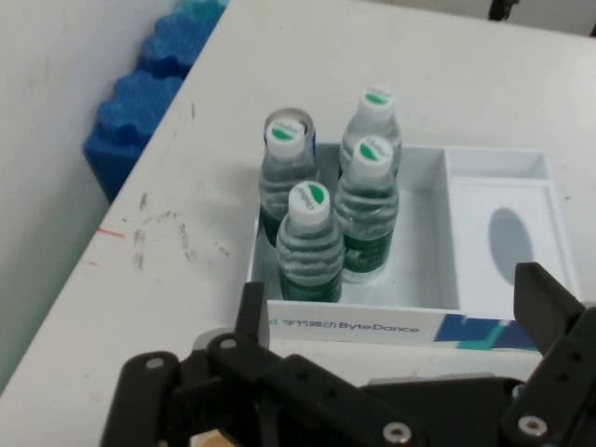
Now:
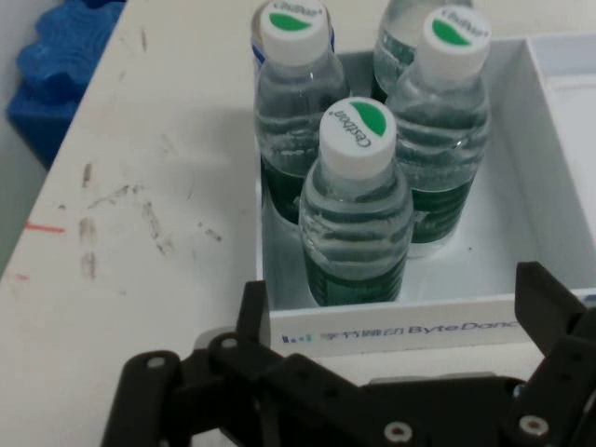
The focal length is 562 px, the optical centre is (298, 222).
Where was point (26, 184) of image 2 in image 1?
[87, 200]
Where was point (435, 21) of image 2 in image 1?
[362, 144]
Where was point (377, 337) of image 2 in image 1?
[319, 327]
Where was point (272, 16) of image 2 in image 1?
[273, 129]
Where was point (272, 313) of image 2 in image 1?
hidden
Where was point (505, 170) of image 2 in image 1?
[427, 233]
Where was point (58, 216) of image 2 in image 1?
[120, 226]
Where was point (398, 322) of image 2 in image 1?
[332, 318]
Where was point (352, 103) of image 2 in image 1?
[308, 185]
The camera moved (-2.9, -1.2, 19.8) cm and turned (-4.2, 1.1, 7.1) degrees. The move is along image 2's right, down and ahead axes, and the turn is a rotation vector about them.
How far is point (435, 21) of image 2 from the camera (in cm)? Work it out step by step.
In image 1: (362, 144)
Lens distortion: small
Corrected for the turn = (362, 144) rotated by (4.2, -1.1, -7.1) degrees = (339, 95)
Parallax in x = 339 − 435 = -96 px
Pixels from centre = 339 − 298 = 41 px
Depth = (focal length × move right − pixels from centre × move ahead) ÷ parallax = (562 × (-2.9) − 41 × 19.8) ÷ (-96) = (-1629.8 − 811.8) ÷ (-96) = -2441.6 ÷ (-96) = 25.4 cm
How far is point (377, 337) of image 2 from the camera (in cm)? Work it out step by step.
In image 1: (319, 327)
Lens distortion: small
Corrected for the turn = (319, 327) rotated by (4.2, -1.1, -7.1) degrees = (318, 282)
Parallax in x = 318 − 377 = -59 px
Pixels from centre = 318 − 298 = 20 px
Depth = (focal length × move right − pixels from centre × move ahead) ÷ parallax = (562 × (-2.9) − 20 × 19.8) ÷ (-59) = (-1629.8 − 396) ÷ (-59) = -2025.8 ÷ (-59) = 34.3 cm
